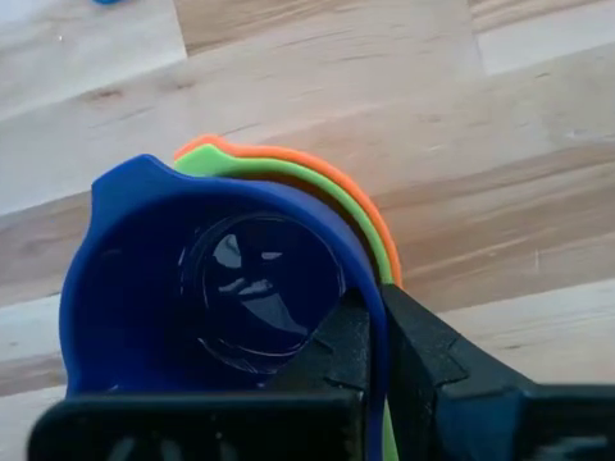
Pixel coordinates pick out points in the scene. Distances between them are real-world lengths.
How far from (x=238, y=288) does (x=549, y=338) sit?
0.408ft

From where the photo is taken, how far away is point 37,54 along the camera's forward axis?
20.3 cm

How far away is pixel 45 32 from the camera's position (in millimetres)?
202

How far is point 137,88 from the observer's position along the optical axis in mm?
193

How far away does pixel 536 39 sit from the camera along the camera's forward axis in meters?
0.154

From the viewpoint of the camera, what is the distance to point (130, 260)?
118 mm

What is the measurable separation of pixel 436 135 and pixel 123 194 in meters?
0.119

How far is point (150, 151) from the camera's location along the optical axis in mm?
194

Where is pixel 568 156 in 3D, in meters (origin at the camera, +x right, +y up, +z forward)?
(0.102, 0.029, 0.154)

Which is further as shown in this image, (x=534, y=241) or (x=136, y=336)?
(x=534, y=241)

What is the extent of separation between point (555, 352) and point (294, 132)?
0.141 metres

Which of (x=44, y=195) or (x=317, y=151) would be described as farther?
(x=44, y=195)

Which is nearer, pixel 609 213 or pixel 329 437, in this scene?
pixel 329 437

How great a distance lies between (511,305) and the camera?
0.163m

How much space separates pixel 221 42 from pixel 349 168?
0.078m

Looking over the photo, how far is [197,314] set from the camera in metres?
0.138

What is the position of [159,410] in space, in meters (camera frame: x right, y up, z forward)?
(-0.012, -0.015, 0.036)
